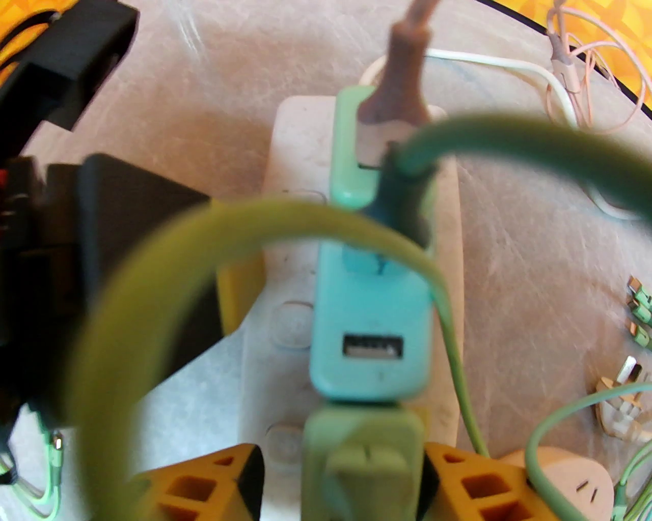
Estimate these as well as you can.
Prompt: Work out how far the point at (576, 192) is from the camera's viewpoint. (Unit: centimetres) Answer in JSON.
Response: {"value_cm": 15.7}

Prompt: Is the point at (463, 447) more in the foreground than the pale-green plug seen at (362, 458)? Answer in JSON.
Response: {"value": false}

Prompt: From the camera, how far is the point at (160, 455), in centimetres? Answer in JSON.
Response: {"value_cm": 13.2}

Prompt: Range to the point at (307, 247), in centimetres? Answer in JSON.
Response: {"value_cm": 12.0}

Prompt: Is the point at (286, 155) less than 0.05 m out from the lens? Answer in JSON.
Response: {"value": false}

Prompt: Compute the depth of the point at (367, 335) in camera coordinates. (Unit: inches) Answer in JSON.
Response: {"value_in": 2.6}

